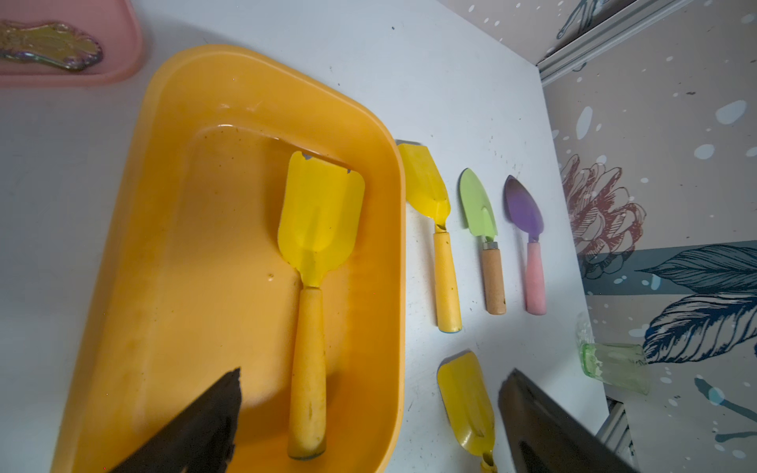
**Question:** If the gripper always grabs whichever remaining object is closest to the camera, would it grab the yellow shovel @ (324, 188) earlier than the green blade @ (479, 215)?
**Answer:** yes

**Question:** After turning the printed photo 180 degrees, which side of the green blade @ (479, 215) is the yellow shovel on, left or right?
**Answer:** right

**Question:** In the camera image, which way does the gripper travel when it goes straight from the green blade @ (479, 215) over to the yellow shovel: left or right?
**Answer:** left

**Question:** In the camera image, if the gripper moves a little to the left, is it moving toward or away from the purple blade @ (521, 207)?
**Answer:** away from

